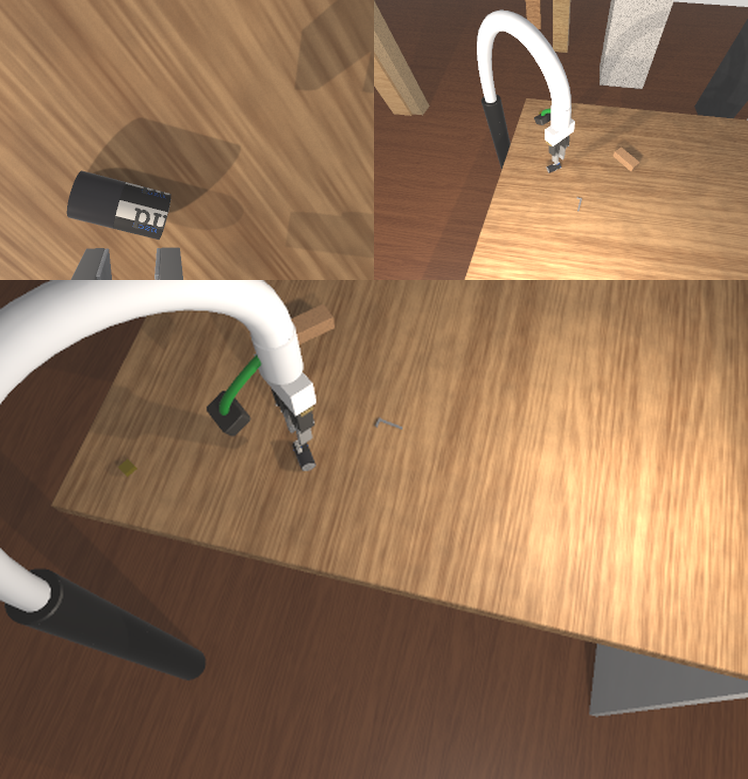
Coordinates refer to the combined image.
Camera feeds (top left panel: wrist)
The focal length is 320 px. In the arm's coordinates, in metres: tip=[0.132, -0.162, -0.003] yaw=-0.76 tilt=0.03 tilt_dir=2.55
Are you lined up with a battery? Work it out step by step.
Battery: pixel (118, 204)
Going straight down, the gripper lands at: (142, 230)
Error right in the picture ≈ -0.012 m
Error up in the picture ≈ 0.014 m
Picture right, in the arm's axes = (cos(yaw), sin(yaw)) = (cos(-0.76), sin(-0.76)) = (0.725, -0.689)
Picture up, in the arm's axes = (-sin(yaw), cos(yaw)) = (0.689, 0.725)
Move = error right * picture right + error up * picture up = -0.012 * (0.725, -0.689) + 0.014 * (0.689, 0.725) = (0.001, 0.018) m
Target = tip + move = (0.132, -0.162) + (0.001, 0.018) = (0.133, -0.144) m
Distance to move = sqrt(0.001^2 + 0.018^2) = 0.018 m
Lined up (within 0.02 m)? 0.018 < 0.02, so yes
